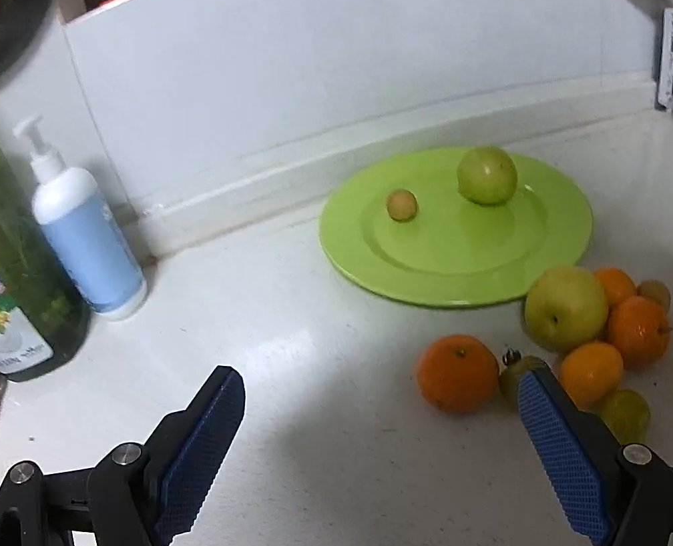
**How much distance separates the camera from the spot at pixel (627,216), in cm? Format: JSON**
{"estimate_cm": 28.5}

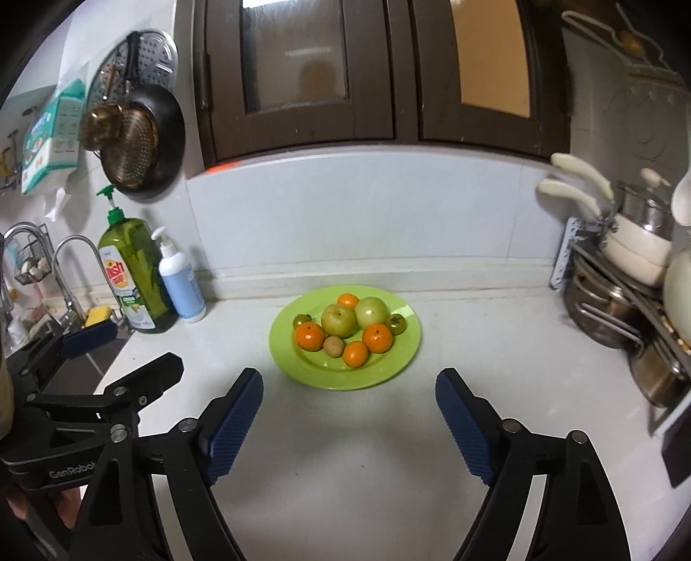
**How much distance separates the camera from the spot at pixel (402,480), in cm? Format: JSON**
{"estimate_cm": 21.4}

